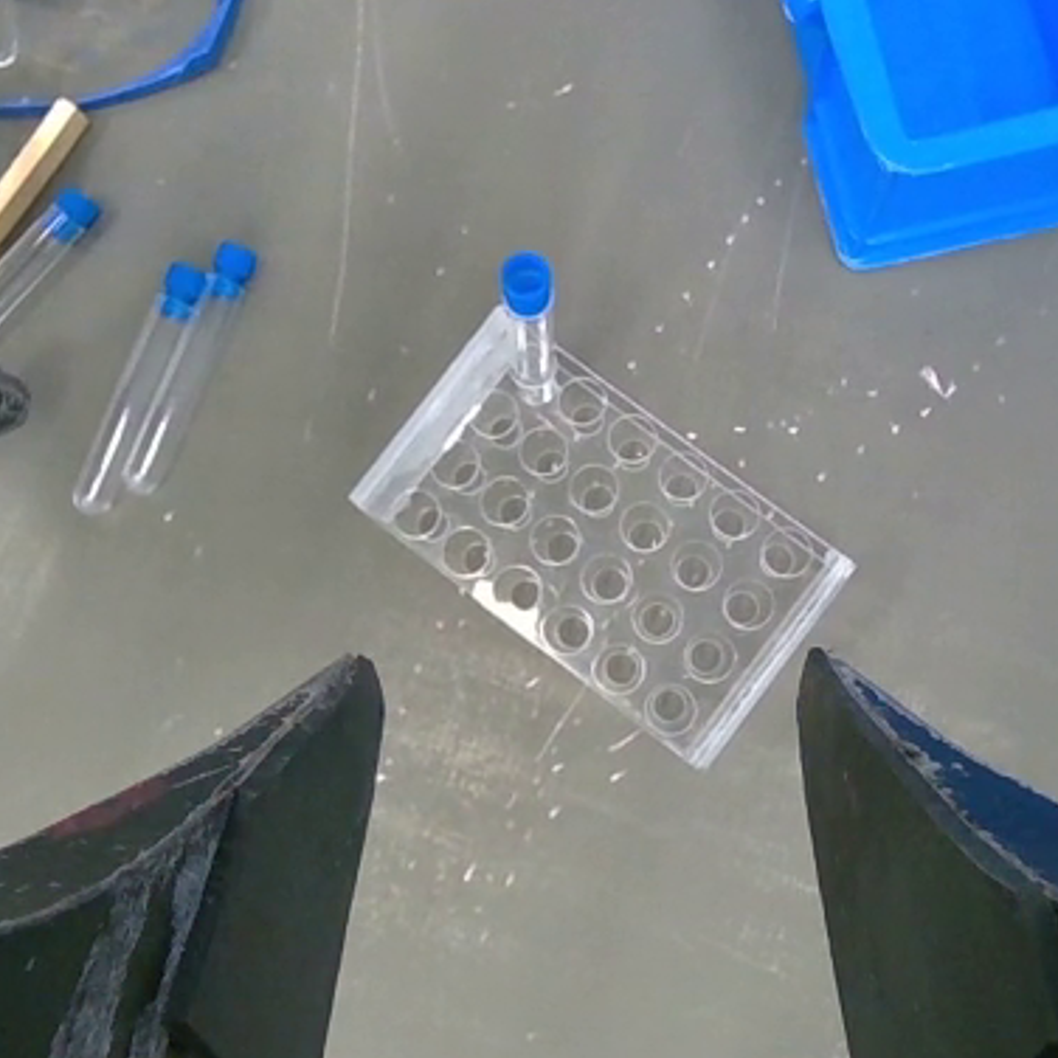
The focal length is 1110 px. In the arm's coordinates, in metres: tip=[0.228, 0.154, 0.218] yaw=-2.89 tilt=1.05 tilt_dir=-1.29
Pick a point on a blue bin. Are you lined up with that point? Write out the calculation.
Blue bin: at (1050, 35)
Where the gripper would land, going straight down: (625, 709)
Gap right in the image: about 0.143 m
Gap up in the image: about 0.221 m
Image right, in the arm's axes = (cos(yaw), sin(yaw)) = (cos(-2.89), sin(-2.89)) = (-0.969, -0.249)
Image up, in the arm's axes = (-sin(yaw), cos(yaw)) = (0.249, -0.969)
Move = gap right * image right + gap up * image up = 0.143 * (-0.969, -0.249) + 0.221 * (0.249, -0.969) = (-0.084, -0.250) m
Target = tip + move = (0.228, 0.154) + (-0.084, -0.250) = (0.144, -0.096) m
Length of the move = sqrt((-0.084)^2 + (-0.250)^2) = 0.264 m
Lined up (within 0.02 m)? 0.264 >= 0.02, so no
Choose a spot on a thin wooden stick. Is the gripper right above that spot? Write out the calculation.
Thin wooden stick: at (43, 153)
Where the gripper would land, going straight down: (625, 709)
Gap right in the image: about -0.198 m
Gap up in the image: about 0.186 m
Image right, in the arm's axes = (cos(yaw), sin(yaw)) = (cos(-2.89), sin(-2.89)) = (-0.969, -0.249)
Image up, in the arm's axes = (-sin(yaw), cos(yaw)) = (0.249, -0.969)
Move = gap right * image right + gap up * image up = -0.198 * (-0.969, -0.249) + 0.186 * (0.249, -0.969) = (0.238, -0.131) m
Target = tip + move = (0.228, 0.154) + (0.238, -0.131) = (0.466, 0.023) m
Length of the move = sqrt(0.238^2 + (-0.131)^2) = 0.272 m
Lined up (within 0.02 m)? 0.272 >= 0.02, so no
